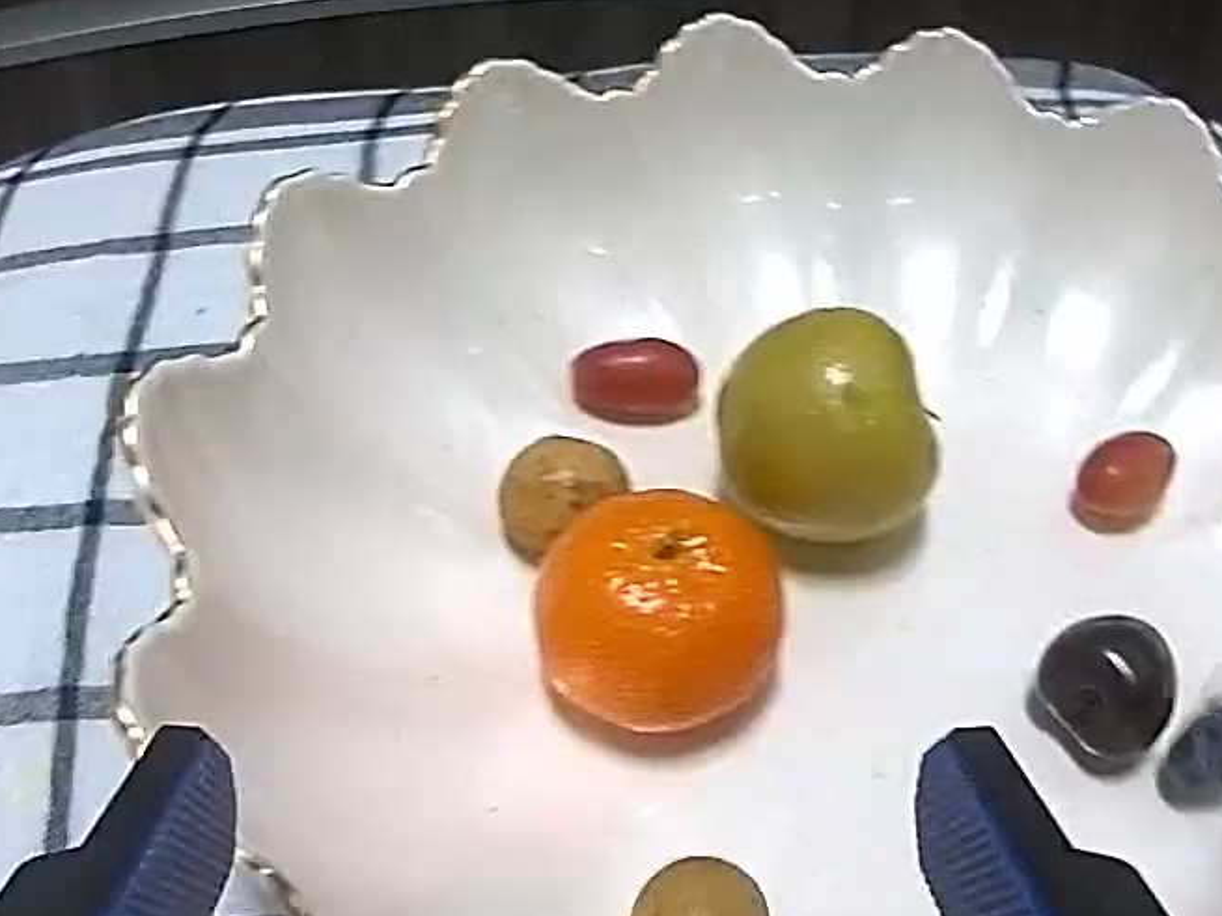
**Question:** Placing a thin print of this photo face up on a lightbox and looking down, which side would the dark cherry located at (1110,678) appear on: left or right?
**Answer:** right

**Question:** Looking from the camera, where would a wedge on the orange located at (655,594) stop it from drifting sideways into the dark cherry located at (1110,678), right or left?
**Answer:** right

